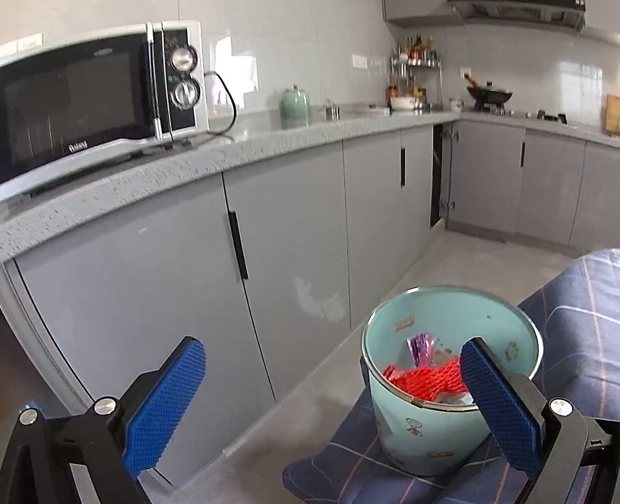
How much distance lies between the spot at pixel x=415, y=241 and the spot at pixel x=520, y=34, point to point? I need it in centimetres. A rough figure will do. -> Best guess: 176 centimetres.
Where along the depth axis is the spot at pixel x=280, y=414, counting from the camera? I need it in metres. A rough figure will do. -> 0.87 metres from the camera.
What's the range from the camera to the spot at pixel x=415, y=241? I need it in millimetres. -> 1448 millimetres, roughly.
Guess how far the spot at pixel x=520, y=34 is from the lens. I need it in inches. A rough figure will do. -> Estimated at 58 inches.
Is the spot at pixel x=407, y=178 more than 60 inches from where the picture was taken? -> no
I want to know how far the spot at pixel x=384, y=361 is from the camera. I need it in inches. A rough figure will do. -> Roughly 17 inches from the viewpoint.
